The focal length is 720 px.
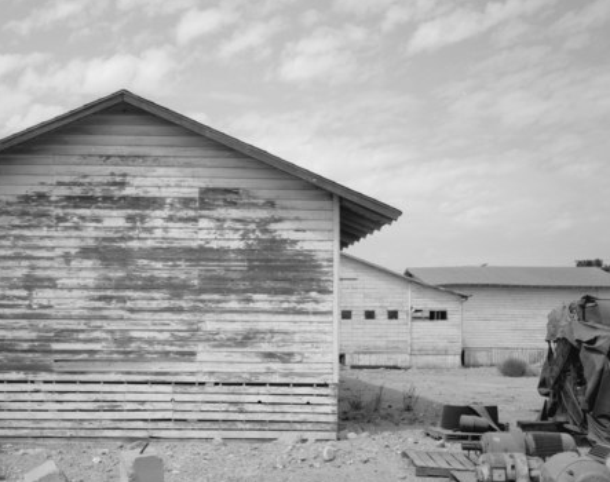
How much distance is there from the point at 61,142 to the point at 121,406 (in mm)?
4275

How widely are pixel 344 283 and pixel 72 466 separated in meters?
19.7

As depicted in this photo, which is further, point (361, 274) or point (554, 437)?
point (361, 274)

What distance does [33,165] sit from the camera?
1099 centimetres

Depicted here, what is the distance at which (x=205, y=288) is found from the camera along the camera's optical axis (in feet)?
37.0

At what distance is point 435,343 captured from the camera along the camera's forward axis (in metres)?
29.2

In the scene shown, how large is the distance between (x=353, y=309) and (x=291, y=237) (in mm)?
17395

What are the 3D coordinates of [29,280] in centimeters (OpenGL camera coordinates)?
(-430, -62, -1089)

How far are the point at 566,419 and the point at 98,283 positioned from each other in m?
8.29

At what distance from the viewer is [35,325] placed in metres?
10.9

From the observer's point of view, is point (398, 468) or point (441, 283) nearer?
point (398, 468)

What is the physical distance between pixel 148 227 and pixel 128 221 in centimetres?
32

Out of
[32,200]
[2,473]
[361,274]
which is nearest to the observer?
[2,473]

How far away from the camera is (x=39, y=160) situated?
11.0 metres

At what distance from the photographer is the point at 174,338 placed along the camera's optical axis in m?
11.2

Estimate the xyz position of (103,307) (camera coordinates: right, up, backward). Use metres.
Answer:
(-3.15, -1.05, -11.06)

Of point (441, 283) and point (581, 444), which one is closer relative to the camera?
point (581, 444)

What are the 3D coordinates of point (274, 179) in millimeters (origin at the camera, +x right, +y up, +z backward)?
(-496, 981, -11564)

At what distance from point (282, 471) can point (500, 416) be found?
7.63 metres

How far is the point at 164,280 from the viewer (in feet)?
36.7

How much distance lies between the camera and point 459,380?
79.2ft

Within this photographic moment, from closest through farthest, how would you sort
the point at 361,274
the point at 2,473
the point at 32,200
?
1. the point at 2,473
2. the point at 32,200
3. the point at 361,274

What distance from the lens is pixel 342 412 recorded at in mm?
14660
